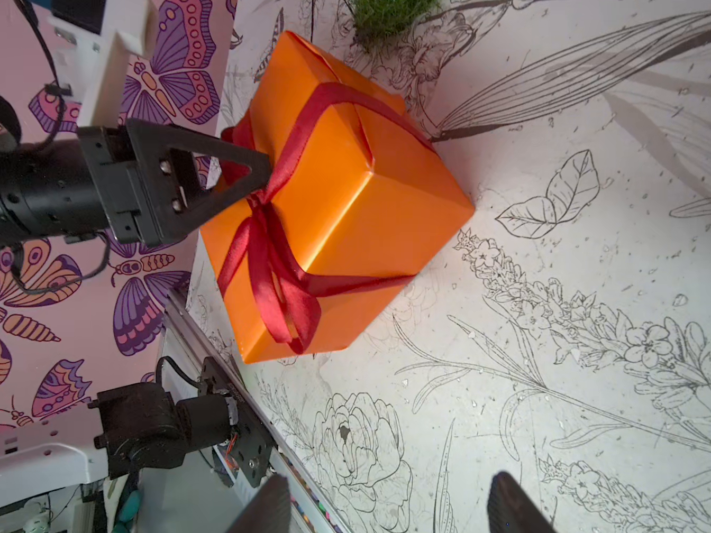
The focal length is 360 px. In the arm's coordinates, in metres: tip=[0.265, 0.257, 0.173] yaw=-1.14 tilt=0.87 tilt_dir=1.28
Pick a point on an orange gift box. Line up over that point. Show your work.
Orange gift box: pixel (372, 204)
Going straight down, the gripper lands at: (569, 397)
Offset right in the image ≈ -0.075 m
Offset up in the image ≈ 0.104 m
Image right, in the arm's axes = (cos(yaw), sin(yaw)) = (cos(-1.14), sin(-1.14)) = (0.418, -0.909)
Image up, in the arm's axes = (-sin(yaw), cos(yaw)) = (0.909, 0.418)
Move = offset right × image right + offset up × image up = -0.075 × (0.418, -0.909) + 0.104 × (0.909, 0.418) = (0.063, 0.112) m
New position = tip + move = (0.265, 0.257) + (0.063, 0.112) = (0.328, 0.369) m
Length of the move = √(0.063² + 0.112²) = 0.129 m
Already lined up (within 0.02 m)? 0.129 ≥ 0.02, so no
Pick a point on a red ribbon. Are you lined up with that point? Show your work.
Red ribbon: pixel (288, 302)
Going straight down, the gripper lands at: (569, 397)
Offset right in the image ≈ -0.134 m
Offset up in the image ≈ 0.053 m
Image right, in the arm's axes = (cos(yaw), sin(yaw)) = (cos(-1.14), sin(-1.14)) = (0.418, -0.909)
Image up, in the arm's axes = (-sin(yaw), cos(yaw)) = (0.909, 0.418)
Move = offset right × image right + offset up × image up = -0.134 × (0.418, -0.909) + 0.053 × (0.909, 0.418) = (-0.008, 0.144) m
New position = tip + move = (0.265, 0.257) + (-0.008, 0.144) = (0.257, 0.401) m
Length of the move = √((-0.008)² + 0.144²) = 0.144 m
Lined up (within 0.02 m)? 0.144 ≥ 0.02, so no
